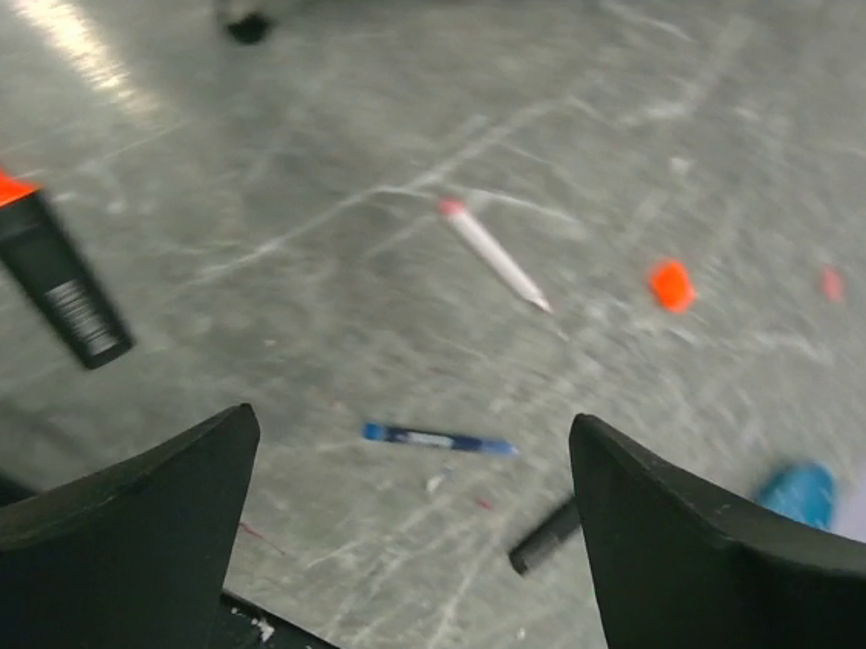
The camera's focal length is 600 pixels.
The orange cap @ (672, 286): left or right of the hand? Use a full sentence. The orange cap @ (672, 286) lies to the gripper's right.
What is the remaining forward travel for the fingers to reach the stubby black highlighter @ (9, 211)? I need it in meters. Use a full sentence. The forward offset of the stubby black highlighter @ (9, 211) from the gripper's fingertips along the approach axis is 0.107 meters.
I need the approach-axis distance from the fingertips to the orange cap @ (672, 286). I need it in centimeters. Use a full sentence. The approach depth from the fingertips to the orange cap @ (672, 286) is about 26.7 centimeters.
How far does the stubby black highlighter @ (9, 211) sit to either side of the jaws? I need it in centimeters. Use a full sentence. The lateral offset of the stubby black highlighter @ (9, 211) from the gripper fingertips is 16.2 centimeters to the left.
